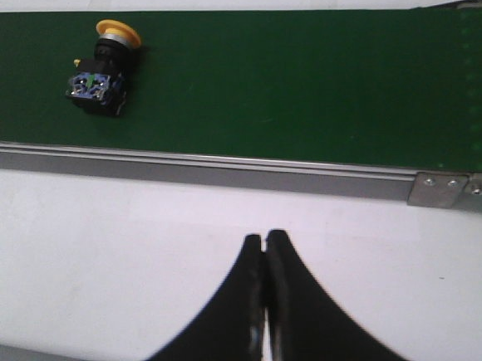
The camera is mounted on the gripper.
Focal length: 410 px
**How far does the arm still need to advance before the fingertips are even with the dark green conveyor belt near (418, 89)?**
That'd be 20.5 cm.

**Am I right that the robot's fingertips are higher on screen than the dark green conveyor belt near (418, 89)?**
No.

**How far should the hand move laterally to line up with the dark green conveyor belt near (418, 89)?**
Maybe 11.5 cm to the right.

